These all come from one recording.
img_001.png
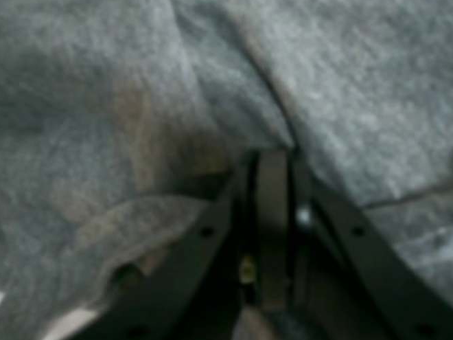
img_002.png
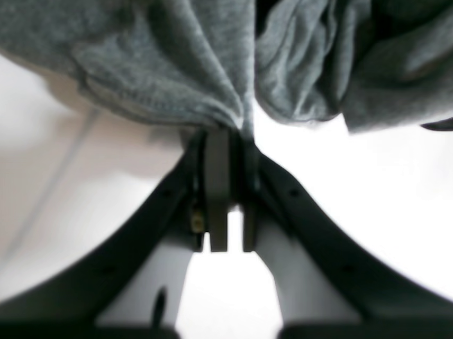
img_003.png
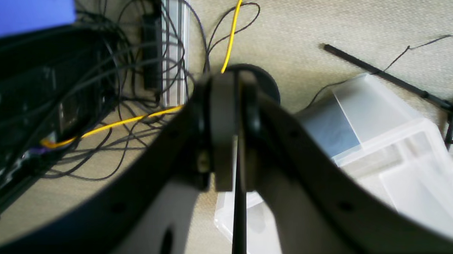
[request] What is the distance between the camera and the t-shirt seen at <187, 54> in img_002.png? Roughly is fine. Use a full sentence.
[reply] In camera coordinates, the t-shirt seen at <187, 54> in img_002.png has a depth of 0.11 meters.
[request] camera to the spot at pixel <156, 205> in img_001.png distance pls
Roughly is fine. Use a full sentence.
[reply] The scene depth at the spot at pixel <156, 205> in img_001.png is 0.13 meters.
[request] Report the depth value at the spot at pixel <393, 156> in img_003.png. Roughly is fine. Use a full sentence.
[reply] The spot at pixel <393, 156> in img_003.png lies at roughly 0.88 meters from the camera.
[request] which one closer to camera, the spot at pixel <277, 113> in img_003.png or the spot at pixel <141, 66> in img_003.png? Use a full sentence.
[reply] Between the spot at pixel <277, 113> in img_003.png and the spot at pixel <141, 66> in img_003.png, the one that comes first in depth is the spot at pixel <277, 113> in img_003.png.
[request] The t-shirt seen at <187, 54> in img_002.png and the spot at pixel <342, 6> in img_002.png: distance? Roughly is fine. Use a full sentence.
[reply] A straight line from the t-shirt seen at <187, 54> in img_002.png to the spot at pixel <342, 6> in img_002.png would be 0.09 meters long.
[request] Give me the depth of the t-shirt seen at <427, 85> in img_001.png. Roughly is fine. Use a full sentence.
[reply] The estimated depth of the t-shirt seen at <427, 85> in img_001.png from the camera is 0.13 meters.
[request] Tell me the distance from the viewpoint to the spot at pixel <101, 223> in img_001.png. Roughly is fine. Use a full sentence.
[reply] The depth of the spot at pixel <101, 223> in img_001.png is 0.13 meters.
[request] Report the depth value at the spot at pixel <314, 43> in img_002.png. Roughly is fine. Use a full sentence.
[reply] From the lens, the spot at pixel <314, 43> in img_002.png is about 0.14 meters away.
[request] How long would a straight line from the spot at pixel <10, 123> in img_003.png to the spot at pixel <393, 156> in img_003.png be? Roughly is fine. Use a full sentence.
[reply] Measured point to point, the spot at pixel <10, 123> in img_003.png and the spot at pixel <393, 156> in img_003.png are 0.98 meters apart.
